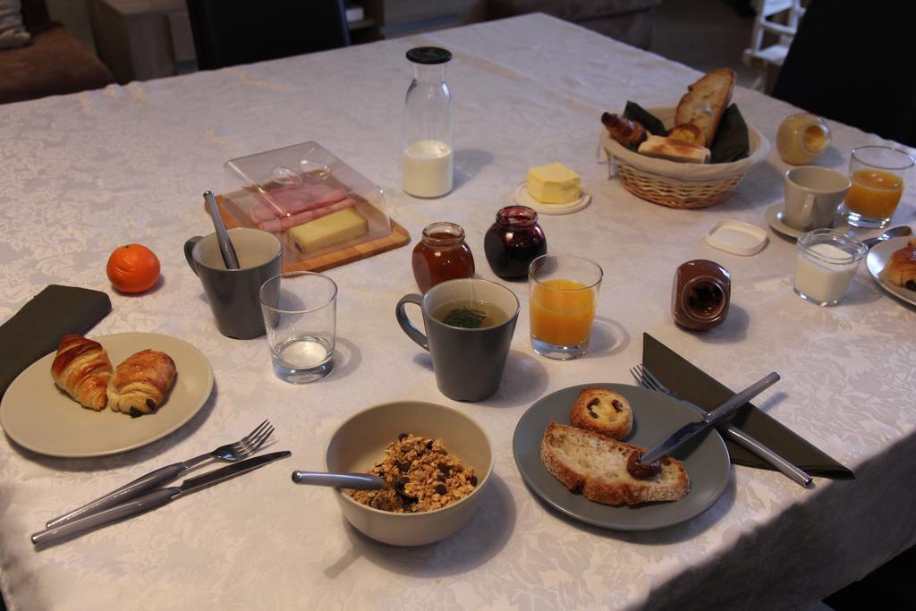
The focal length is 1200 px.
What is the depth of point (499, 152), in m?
1.669
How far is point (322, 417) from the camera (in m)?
1.119
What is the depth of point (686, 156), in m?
1.467
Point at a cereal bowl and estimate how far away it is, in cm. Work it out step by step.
Pixel: (372, 447)
Endpoints: (325, 465), (491, 467)
Size in pixels = √((491 − 325)² + (467 − 465)²) = 166 px
True size ≈ 14.3 cm
Distance = focal length × true size / size in pixels = 1200 × 14.3 / 166 = 103.4 cm
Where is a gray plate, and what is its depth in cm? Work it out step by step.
Pixel: (642, 433)
Endpoints: (512, 445), (728, 473)
Size in pixels = √((728 − 512)² + (473 − 445)²) = 218 px
True size ≈ 19.0 cm
Distance = focal length × true size / size in pixels = 1200 × 19.0 / 218 = 104.6 cm
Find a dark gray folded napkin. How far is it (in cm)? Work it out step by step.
Pixel: (741, 418)
Endpoints: (642, 350), (851, 479)
Size in pixels = √((851 − 642)² + (479 − 350)²) = 246 px
True size ≈ 22.9 cm
Distance = focal length × true size / size in pixels = 1200 × 22.9 / 246 = 111.7 cm
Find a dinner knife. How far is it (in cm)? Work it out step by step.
Pixel: (153, 498)
Endpoints: (32, 542), (291, 453)
Size in pixels = √((291 − 32)² + (542 − 453)²) = 274 px
True size ≈ 23.0 cm
Distance = focal length × true size / size in pixels = 1200 × 23.0 / 274 = 100.7 cm
